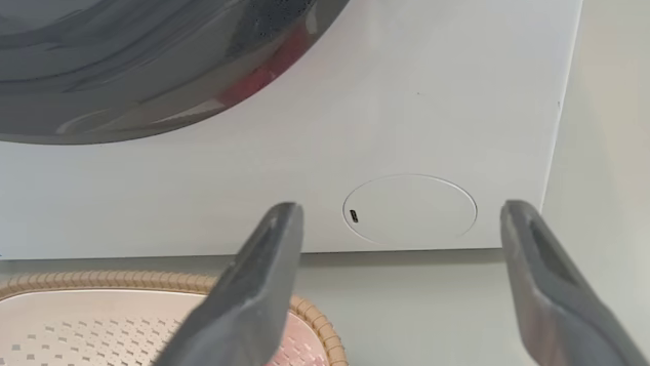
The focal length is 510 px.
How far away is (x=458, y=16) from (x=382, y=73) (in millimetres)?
58

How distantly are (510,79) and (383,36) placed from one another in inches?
3.24

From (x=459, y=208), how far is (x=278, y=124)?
0.15 m

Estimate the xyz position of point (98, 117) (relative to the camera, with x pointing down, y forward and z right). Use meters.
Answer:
(-0.039, 0.333, -0.133)

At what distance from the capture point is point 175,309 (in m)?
0.37

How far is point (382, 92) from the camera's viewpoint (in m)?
0.32

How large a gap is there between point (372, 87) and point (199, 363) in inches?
10.42

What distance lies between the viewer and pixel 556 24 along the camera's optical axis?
0.27m

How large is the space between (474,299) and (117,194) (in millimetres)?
307

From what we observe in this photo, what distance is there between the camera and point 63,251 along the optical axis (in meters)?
0.51

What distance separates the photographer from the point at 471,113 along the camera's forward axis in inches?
12.72

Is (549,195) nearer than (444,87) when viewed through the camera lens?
No

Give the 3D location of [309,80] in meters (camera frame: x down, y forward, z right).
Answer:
(-0.064, 0.323, -0.009)

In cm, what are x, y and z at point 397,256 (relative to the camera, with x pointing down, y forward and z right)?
(7.1, 48.0, 6.9)

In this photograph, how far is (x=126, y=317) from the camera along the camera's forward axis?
0.38 meters

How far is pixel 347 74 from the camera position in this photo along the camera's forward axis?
0.32 m

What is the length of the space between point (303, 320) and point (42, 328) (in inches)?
7.70

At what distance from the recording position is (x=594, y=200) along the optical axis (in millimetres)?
466

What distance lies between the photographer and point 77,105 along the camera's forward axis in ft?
1.07

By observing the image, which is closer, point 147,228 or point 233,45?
point 233,45
